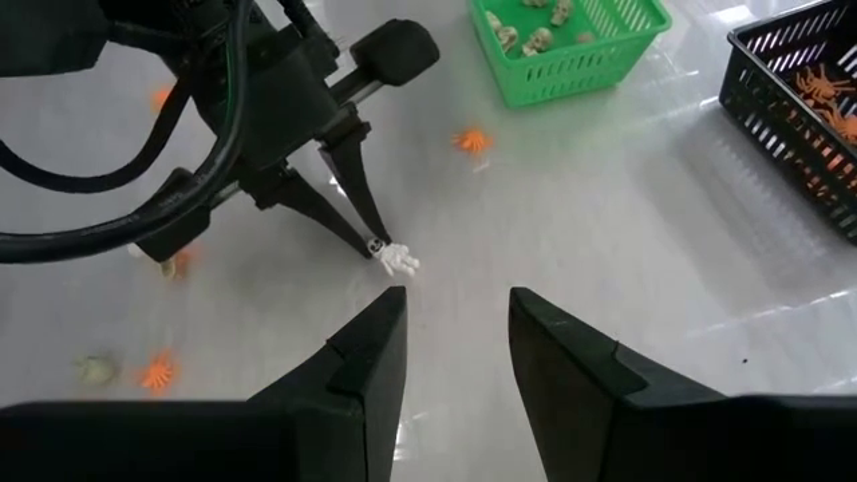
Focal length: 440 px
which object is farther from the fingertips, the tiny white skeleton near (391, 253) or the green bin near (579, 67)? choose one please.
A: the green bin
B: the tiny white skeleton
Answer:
A
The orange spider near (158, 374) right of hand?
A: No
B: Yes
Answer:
A
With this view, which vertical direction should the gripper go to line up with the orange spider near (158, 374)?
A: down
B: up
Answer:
A
